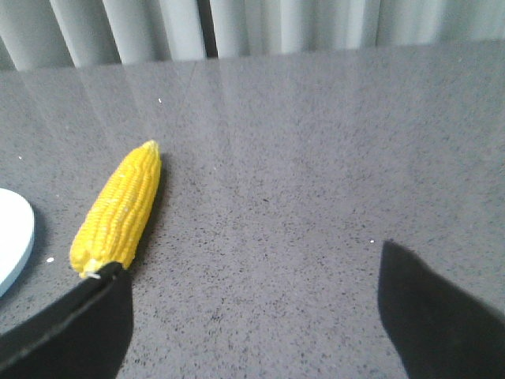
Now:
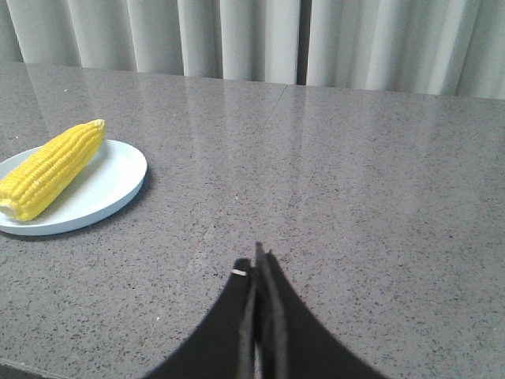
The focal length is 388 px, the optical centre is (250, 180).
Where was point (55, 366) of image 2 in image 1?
out of view
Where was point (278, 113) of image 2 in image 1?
[190, 102]
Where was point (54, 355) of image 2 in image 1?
out of view
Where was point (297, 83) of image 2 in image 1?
[208, 56]
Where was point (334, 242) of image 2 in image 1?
[270, 278]
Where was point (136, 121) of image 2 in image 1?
[21, 145]
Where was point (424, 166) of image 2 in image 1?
[353, 148]
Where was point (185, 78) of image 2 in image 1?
[75, 69]
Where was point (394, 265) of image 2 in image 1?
[336, 296]
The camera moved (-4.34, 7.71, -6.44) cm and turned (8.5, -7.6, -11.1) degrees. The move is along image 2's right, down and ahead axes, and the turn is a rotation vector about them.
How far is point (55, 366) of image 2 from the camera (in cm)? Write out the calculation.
In image 1: out of view, so can't triangulate
Depth ≈ 27.2 cm
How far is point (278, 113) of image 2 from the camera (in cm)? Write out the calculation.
In image 1: (190, 102)
Lens distortion: small
Without the rotation = (190, 102) rotated by (-8.5, 7.6, 11.1) degrees = (253, 156)
Disparity in y = 156 − 113 = 43 px
Pixels from centre = 156 − 180 = -24 px
Depth = (focal length × move down − pixels from centre × move ahead) / disparity = (388 × 7.71 − (-24) × (-6.44)) / 43 = (2991.48 − 154.56) / 43 = 2836.92 / 43 = 66.0 cm
